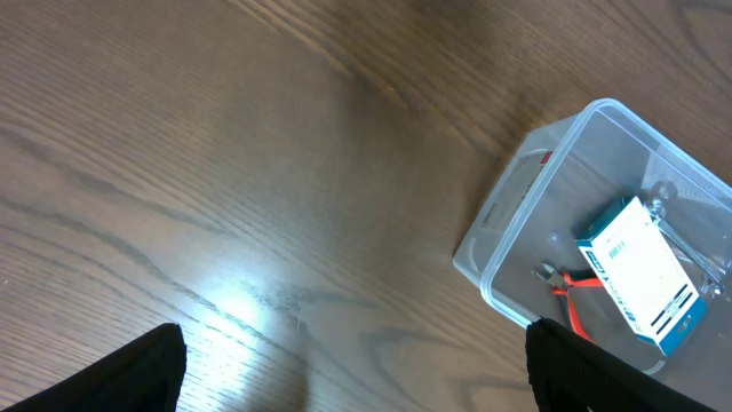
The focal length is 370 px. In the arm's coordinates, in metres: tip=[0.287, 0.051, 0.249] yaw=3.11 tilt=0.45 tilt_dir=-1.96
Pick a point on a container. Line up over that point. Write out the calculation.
Container: at (596, 158)
Where the gripper would land: (321, 232)
Error right in the picture ≈ 0.283 m
Error up in the picture ≈ 0.075 m
Picture right, in the arm's axes = (cos(yaw), sin(yaw)) = (cos(3.11), sin(3.11)) = (-1.000, 0.032)
Picture up, in the arm's axes = (-sin(yaw), cos(yaw)) = (-0.032, -1.000)
Move = error right × picture right + error up × picture up = 0.283 × (-1.000, 0.032) + 0.075 × (-0.032, -1.000) = (-0.285, -0.066) m
Goal = tip + move = (0.287, 0.051) + (-0.285, -0.066) = (0.002, -0.015) m
Length of the move = √((-0.285)² + (-0.066)²) = 0.293 m
Lined up before moving (within 0.02 m)? 0.293 ≥ 0.02, so no
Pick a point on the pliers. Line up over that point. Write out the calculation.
Pliers: at (561, 280)
Where the gripper would land: (321, 232)
Error right in the picture ≈ 0.250 m
Error up in the picture ≈ -0.053 m
Picture right, in the arm's axes = (cos(yaw), sin(yaw)) = (cos(3.11), sin(3.11)) = (-1.000, 0.032)
Picture up, in the arm's axes = (-sin(yaw), cos(yaw)) = (-0.032, -1.000)
Move = error right × picture right + error up × picture up = 0.250 × (-1.000, 0.032) + (-0.053) × (-0.032, -1.000) = (-0.248, 0.061) m
Goal = tip + move = (0.287, 0.051) + (-0.248, 0.061) = (0.039, 0.112) m
Length of the move = √((-0.248)² + 0.061²) = 0.255 m
Lined up before moving (within 0.02 m)? 0.255 ≥ 0.02, so no
